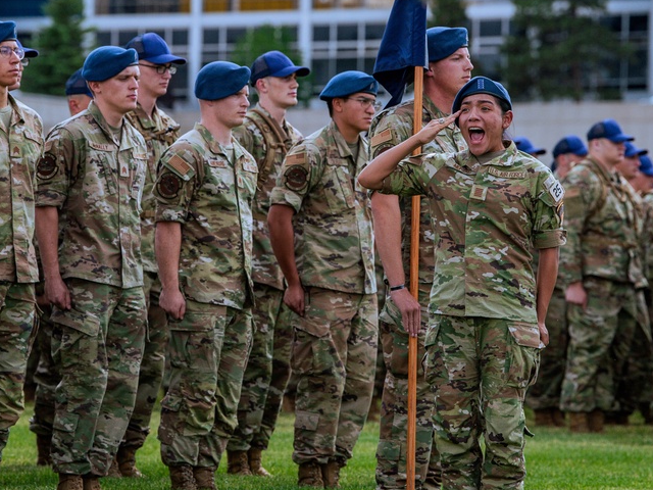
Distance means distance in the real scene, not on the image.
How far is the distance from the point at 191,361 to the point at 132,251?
781 millimetres

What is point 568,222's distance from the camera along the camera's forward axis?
29.8 meters

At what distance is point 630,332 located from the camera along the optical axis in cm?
3091

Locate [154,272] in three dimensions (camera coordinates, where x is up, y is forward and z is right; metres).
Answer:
(-0.19, 21.81, -1.23)

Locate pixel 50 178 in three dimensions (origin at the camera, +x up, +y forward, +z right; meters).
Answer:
(0.41, 18.62, -1.69)

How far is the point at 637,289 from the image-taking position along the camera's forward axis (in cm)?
3082

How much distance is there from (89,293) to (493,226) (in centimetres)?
375

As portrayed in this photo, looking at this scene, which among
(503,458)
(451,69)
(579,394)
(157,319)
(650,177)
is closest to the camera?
(503,458)

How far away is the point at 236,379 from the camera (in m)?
19.4

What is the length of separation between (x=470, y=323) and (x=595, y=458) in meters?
9.02

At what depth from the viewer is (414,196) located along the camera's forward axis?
1717 cm

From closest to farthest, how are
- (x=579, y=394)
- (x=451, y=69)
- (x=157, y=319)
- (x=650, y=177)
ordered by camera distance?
(x=451, y=69), (x=157, y=319), (x=579, y=394), (x=650, y=177)

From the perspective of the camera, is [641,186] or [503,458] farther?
[641,186]

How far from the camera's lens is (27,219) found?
18075mm

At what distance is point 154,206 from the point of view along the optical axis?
868 inches

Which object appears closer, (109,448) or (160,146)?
(109,448)

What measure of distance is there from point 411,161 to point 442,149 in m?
1.17

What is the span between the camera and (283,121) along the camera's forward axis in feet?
74.6

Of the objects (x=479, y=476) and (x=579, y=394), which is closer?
(x=479, y=476)

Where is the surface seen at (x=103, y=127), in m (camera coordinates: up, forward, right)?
(0.74, 19.11, -1.40)

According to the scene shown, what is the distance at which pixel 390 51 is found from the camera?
58.5ft

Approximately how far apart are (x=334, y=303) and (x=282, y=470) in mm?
2913

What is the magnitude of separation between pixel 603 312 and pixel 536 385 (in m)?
1.91
